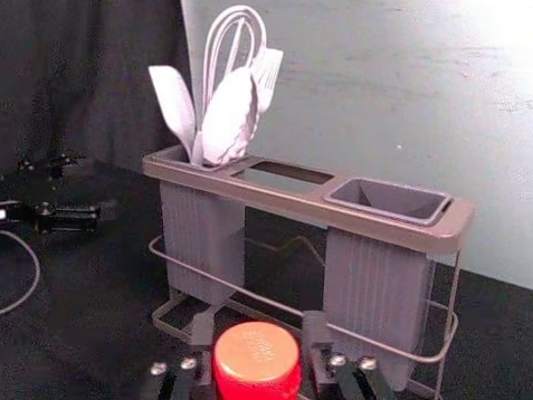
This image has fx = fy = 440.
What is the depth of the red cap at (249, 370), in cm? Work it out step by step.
Real size: about 2.6 cm
Opposite edges: (215, 371), (300, 369)
Size in the image = sqrt((300 - 215)^2 + (371 - 369)^2) = 85 px
Depth = focal length * real size / size in the image = 440 * 2.6 / 85 = 13.5 cm
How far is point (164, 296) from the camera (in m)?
0.45
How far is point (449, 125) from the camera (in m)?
0.74
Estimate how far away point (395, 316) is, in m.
0.26
